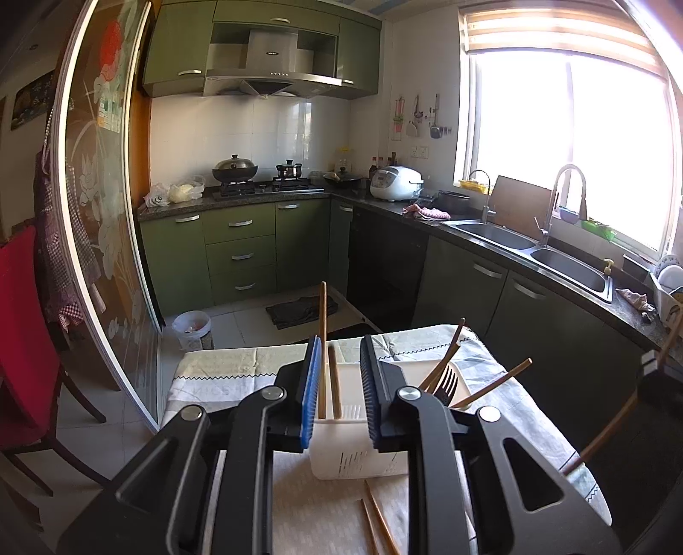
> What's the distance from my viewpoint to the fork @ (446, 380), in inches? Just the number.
8.7
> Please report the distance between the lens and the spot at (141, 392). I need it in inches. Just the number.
31.0
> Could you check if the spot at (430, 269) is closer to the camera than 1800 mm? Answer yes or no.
yes
